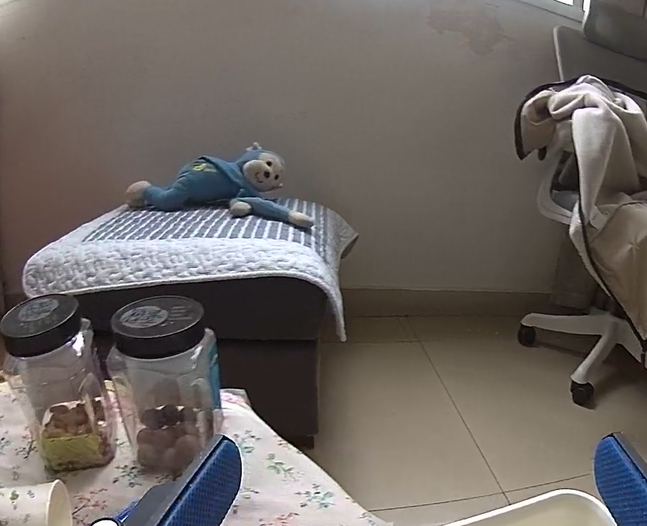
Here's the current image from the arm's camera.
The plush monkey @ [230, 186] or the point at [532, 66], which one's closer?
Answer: plush monkey @ [230, 186]
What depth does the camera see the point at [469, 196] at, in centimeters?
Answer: 126.6
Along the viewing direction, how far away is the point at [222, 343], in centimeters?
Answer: 68.4
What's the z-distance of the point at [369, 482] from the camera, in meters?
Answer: 0.704
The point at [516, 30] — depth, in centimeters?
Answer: 110.3
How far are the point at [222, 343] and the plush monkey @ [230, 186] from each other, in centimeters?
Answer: 39.4
